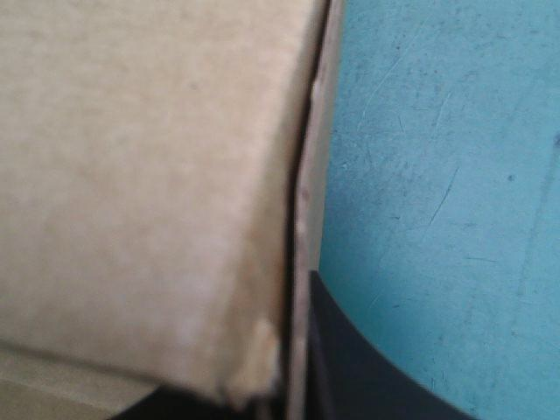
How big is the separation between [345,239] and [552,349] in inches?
5.23

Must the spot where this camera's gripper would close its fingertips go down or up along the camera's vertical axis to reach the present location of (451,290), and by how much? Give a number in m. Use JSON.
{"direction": "down", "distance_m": 0.030}

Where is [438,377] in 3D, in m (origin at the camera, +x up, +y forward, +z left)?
(-0.112, 0.259, -0.095)

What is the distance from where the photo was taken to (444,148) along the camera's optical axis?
0.934 feet

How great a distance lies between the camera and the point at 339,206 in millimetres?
291

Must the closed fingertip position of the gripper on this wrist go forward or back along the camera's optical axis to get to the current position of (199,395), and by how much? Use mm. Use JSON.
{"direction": "back", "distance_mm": 54}

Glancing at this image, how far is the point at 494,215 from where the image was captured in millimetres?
270

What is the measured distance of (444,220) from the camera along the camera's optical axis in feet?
0.904

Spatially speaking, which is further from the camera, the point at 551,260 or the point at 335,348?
the point at 551,260

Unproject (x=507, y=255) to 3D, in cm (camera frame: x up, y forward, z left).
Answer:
(-4.0, 26.5, -13.9)

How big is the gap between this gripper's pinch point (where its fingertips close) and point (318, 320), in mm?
32

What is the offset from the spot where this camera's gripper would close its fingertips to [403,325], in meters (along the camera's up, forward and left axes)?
(-0.051, 0.146, -0.076)

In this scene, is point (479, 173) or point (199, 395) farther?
point (479, 173)

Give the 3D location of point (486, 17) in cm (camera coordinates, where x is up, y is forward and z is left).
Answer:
(11.8, 29.7, -14.2)

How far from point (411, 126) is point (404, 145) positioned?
1.4 centimetres

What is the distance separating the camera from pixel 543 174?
26.9 cm

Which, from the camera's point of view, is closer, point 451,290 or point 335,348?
point 335,348

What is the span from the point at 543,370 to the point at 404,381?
9.18 inches

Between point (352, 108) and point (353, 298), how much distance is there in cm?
12.9

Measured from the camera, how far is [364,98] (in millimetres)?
303

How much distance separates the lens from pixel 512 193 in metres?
0.271

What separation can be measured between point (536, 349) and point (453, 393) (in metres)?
0.054

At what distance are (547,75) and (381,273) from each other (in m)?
0.166

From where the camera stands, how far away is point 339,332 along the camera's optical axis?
0.285ft

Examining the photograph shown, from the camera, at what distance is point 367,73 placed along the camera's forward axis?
306mm
